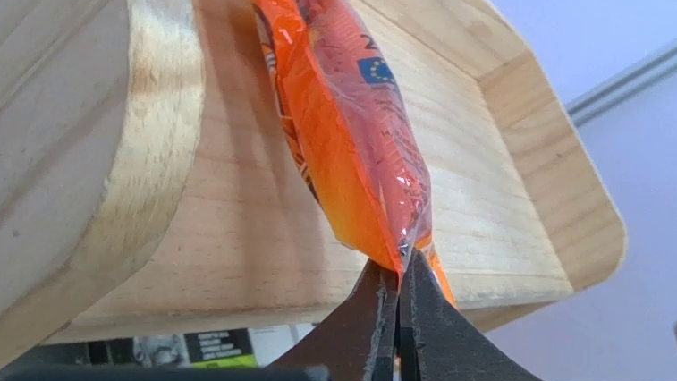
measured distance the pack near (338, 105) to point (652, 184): 69 cm
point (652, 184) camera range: 71 cm
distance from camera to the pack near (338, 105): 15 cm
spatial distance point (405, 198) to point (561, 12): 59 cm
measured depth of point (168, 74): 10 cm
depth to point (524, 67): 46 cm
